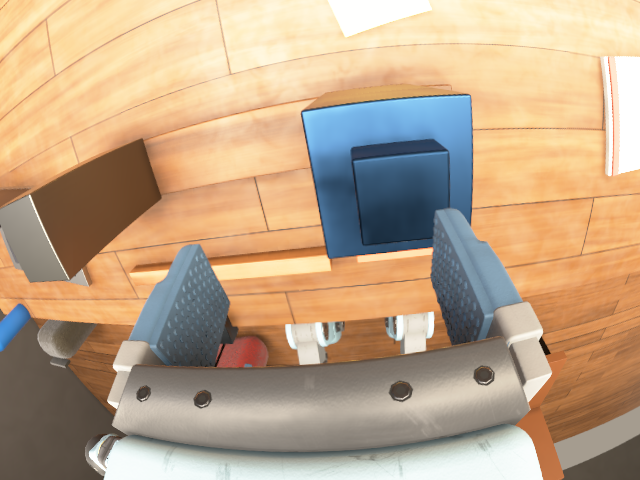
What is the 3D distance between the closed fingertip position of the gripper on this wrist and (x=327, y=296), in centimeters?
41.6

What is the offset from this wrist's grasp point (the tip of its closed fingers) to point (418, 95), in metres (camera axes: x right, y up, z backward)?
(0.056, 0.092, -0.030)

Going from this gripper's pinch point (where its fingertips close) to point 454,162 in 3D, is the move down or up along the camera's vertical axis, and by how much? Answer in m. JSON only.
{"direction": "up", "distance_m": 0.056}

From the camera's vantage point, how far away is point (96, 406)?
2534 millimetres

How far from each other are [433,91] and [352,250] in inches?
4.74

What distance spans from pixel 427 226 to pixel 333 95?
0.538ft

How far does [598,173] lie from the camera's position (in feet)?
1.24

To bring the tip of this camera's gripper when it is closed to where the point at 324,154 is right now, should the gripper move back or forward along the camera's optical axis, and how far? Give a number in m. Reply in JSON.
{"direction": "forward", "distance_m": 0.047}

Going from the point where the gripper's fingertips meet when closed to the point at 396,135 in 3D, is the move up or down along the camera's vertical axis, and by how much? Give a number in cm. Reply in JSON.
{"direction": "up", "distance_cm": 6.9}

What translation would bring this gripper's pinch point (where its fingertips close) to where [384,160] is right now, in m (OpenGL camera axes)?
(0.031, 0.048, -0.016)

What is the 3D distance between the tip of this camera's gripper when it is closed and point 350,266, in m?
0.38

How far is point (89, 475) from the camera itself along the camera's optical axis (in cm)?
205.1

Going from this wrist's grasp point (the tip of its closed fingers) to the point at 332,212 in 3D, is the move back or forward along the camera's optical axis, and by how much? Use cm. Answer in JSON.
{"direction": "forward", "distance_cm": 6.5}

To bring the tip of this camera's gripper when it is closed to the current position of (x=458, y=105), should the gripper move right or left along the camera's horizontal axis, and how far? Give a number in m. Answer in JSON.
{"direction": "right", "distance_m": 0.079}

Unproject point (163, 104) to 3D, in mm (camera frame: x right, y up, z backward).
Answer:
(-229, 198, -391)

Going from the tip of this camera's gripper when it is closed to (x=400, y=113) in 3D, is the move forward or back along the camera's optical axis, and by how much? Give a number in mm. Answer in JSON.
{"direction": "forward", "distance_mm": 32}

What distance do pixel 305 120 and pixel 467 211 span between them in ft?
0.38

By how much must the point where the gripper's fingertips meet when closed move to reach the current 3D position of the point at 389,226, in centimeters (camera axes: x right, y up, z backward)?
(3.7, 1.7, -3.4)

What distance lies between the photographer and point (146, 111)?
39.7 centimetres

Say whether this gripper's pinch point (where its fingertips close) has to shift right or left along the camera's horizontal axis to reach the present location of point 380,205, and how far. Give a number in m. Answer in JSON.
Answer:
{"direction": "right", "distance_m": 0.031}
